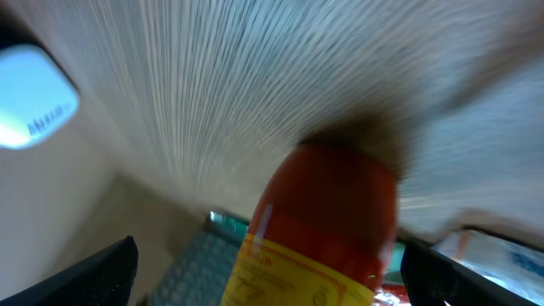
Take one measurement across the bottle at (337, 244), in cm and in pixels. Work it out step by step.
Physical size ≈ 5.7 cm
Endpoints: (253, 214), (387, 263)
Apparent size = √((387 - 253)² + (263 - 214)²) = 143 px
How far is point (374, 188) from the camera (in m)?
0.11
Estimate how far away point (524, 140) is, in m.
0.08
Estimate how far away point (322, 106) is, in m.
0.10
